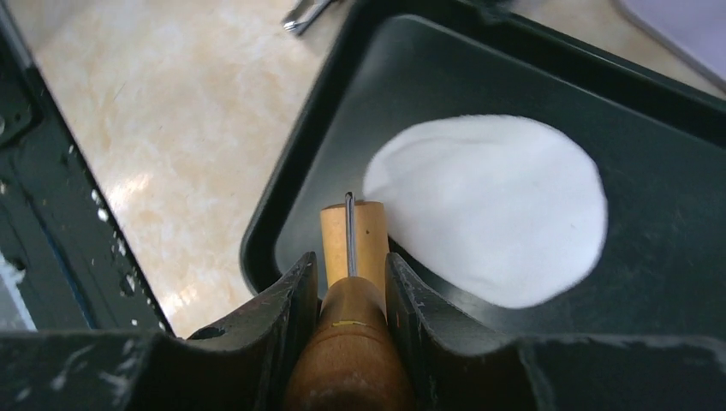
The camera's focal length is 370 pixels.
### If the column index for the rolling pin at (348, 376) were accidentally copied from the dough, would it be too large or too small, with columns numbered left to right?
Too large

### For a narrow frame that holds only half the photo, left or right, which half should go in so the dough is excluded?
Left

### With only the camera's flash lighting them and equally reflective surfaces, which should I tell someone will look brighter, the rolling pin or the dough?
The rolling pin

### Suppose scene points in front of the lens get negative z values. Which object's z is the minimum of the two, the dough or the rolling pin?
The dough

